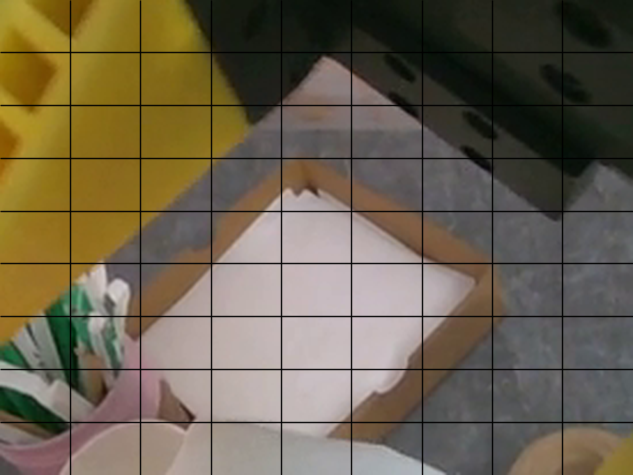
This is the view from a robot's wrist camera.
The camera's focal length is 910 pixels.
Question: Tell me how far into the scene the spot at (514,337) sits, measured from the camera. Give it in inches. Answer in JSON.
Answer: {"estimate_in": 25.5}

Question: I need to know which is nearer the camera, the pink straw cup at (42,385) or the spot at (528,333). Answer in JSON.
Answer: {"estimate": "pink straw cup at (42,385)"}

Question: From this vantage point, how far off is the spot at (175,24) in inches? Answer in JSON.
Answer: {"estimate_in": 4.7}

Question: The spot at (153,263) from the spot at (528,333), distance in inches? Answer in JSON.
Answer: {"estimate_in": 13.3}

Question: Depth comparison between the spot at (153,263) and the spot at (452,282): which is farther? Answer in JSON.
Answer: {"estimate": "spot at (153,263)"}

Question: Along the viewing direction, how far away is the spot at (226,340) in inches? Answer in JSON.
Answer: {"estimate_in": 27.1}

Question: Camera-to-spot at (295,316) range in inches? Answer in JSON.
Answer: {"estimate_in": 26.8}

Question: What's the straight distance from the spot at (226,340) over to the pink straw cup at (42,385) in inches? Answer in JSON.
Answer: {"estimate_in": 9.1}

